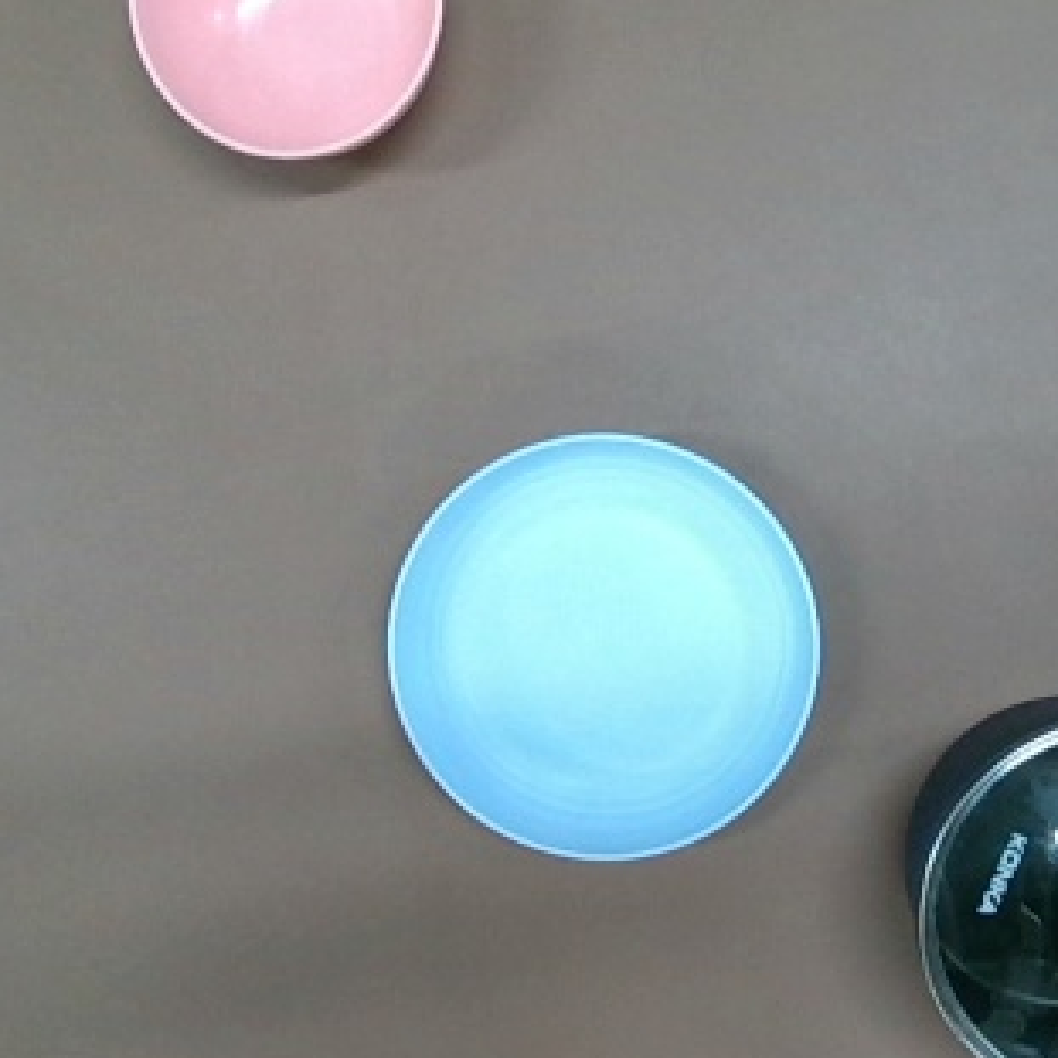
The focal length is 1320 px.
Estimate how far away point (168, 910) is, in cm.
66.3
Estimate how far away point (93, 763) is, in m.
0.657
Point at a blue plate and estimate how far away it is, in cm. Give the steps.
Location: (607, 627)
Endpoints: (389, 648), (818, 648)
Apparent size = 818 − 389 = 429 px
Real size ≈ 20.0 cm
Depth = focal length × real size / apparent size = 1320 × 20.0 / 429 = 61.5 cm
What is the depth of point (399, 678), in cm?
61.6
